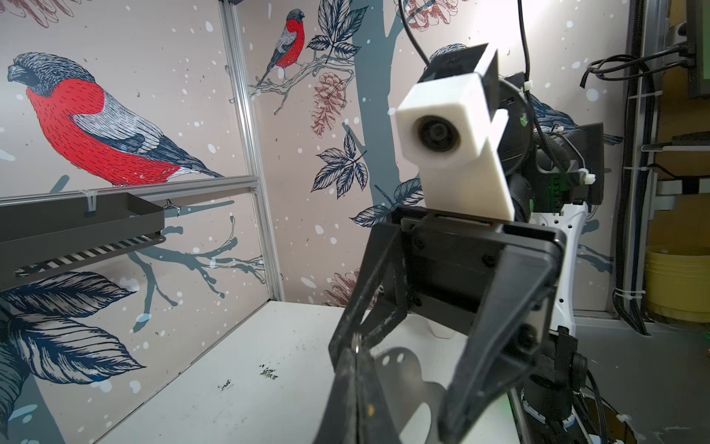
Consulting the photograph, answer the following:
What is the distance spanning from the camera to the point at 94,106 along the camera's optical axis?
514mm

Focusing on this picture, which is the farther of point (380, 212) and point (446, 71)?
point (380, 212)

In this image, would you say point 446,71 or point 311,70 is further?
point 311,70

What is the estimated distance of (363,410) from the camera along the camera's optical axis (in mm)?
66

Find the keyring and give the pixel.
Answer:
(357, 343)

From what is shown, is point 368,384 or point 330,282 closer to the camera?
point 368,384

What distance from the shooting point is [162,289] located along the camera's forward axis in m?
0.619

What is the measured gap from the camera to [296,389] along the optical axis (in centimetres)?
52.1

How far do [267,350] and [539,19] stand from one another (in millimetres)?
970

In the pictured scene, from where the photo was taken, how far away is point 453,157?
0.359 feet

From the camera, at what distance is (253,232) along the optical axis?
897 mm

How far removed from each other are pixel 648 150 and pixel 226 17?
1148 millimetres

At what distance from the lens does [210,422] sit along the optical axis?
1.540 ft

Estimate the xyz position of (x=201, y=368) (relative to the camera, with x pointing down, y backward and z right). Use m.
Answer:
(0.349, -0.613, -0.372)

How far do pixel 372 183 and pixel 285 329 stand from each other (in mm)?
474

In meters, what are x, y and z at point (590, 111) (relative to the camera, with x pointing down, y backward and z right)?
(-0.217, -0.555, 0.529)

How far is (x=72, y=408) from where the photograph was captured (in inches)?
18.15

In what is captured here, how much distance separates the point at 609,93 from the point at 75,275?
114.4cm
